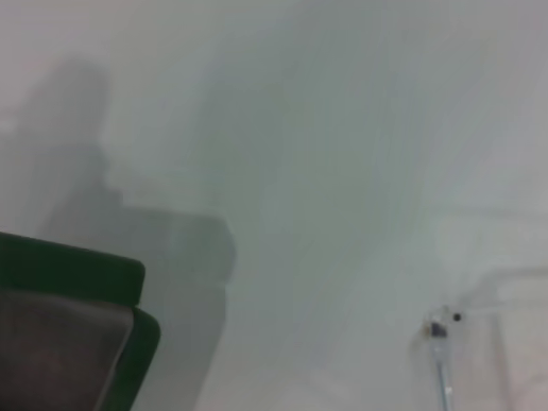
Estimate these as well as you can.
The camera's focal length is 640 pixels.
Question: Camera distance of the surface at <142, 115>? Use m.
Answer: Roughly 0.38m.

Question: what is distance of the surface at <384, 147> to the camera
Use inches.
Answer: Roughly 12in from the viewpoint.

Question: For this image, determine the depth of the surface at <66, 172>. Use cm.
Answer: Roughly 38cm.

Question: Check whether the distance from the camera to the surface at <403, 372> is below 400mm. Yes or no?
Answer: Yes

